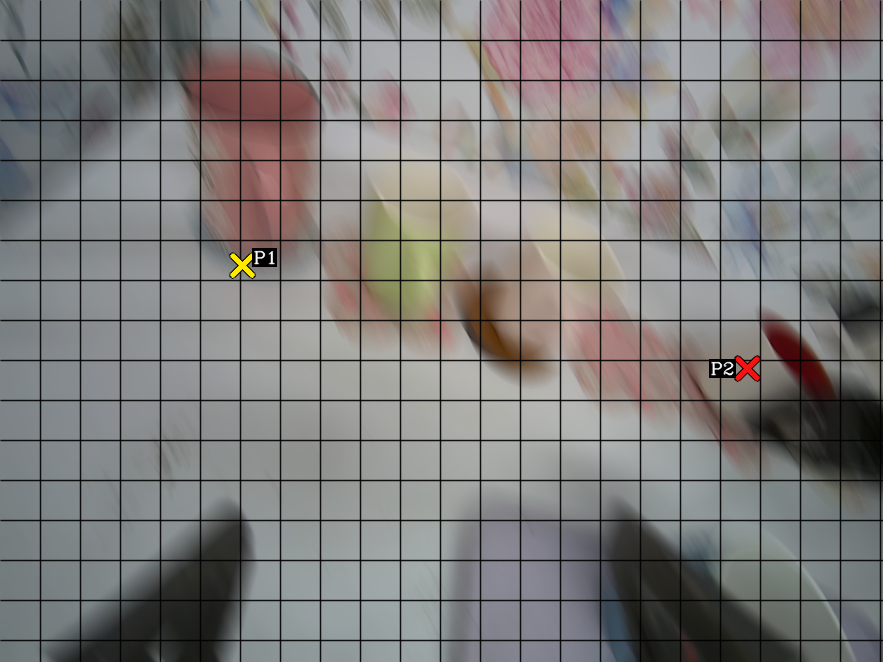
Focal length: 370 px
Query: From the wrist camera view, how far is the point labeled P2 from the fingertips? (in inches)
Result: 16.9 inches
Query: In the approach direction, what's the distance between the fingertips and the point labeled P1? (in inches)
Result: 9.6 inches
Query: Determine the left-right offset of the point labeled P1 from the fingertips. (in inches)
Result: 6.1 inches left
